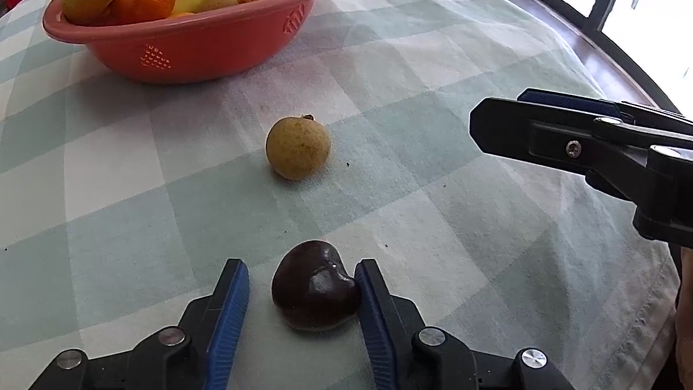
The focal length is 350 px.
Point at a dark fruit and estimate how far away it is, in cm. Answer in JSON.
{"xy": [315, 286], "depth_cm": 10.6}
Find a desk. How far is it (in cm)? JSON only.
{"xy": [26, 214], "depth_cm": 13.5}
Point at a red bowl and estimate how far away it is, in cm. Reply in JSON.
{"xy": [209, 56], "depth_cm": 16.1}
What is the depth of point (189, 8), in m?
0.19
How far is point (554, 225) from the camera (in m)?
0.14
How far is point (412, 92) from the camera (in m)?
0.19
